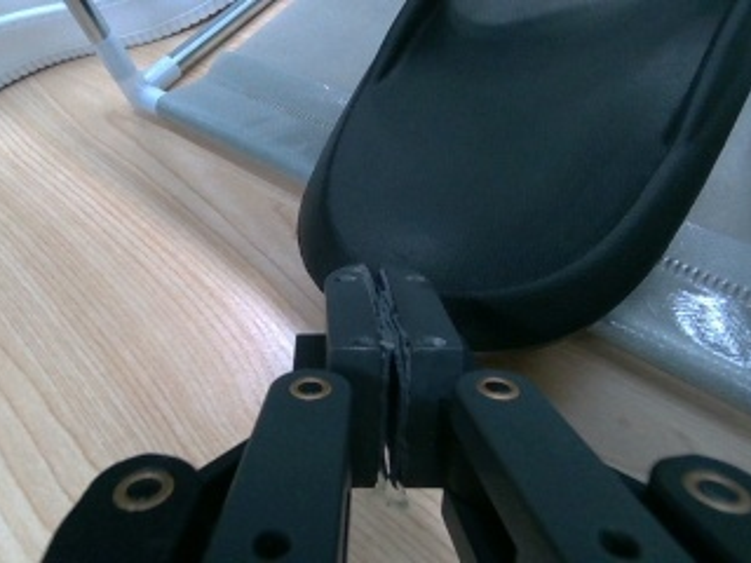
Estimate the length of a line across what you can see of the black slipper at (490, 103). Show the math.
Physical span ~ 9.2 cm
Edges: (384, 45), (686, 211)
Apparent span = sqrt((686 - 384)**2 + (211 - 45)**2) = 345 px
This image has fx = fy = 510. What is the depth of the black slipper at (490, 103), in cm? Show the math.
Distance = focal length * physical span / apparent span = 510 * 9.2 / 345 = 13.6 cm
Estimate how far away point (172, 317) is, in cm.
16.8
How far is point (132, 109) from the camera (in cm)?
24.0
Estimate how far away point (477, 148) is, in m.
0.12
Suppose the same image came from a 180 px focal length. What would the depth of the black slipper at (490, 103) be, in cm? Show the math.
Distance = focal length * physical span / apparent span = 180 * 9.2 / 345 = 4.8 cm
